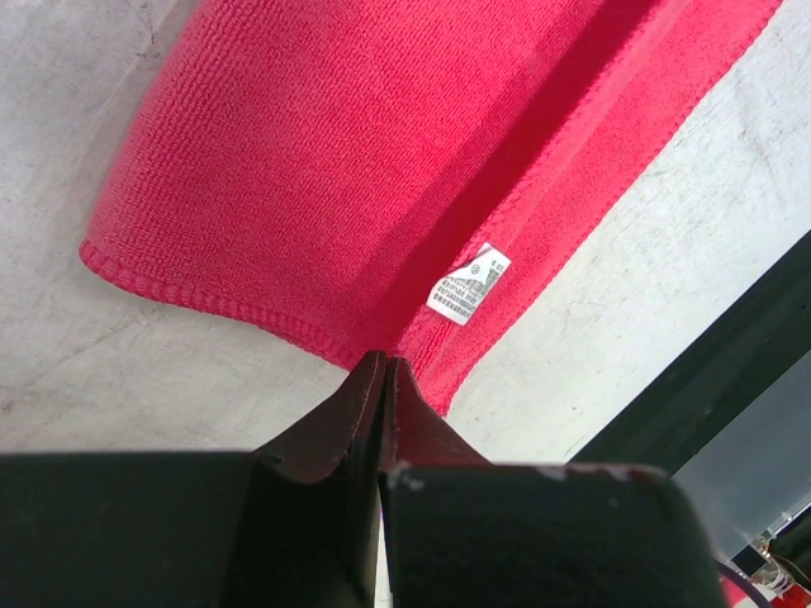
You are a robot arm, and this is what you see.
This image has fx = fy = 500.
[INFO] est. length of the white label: 1.0 inches
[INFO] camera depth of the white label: 6.1 inches
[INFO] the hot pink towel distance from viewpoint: 5.4 inches
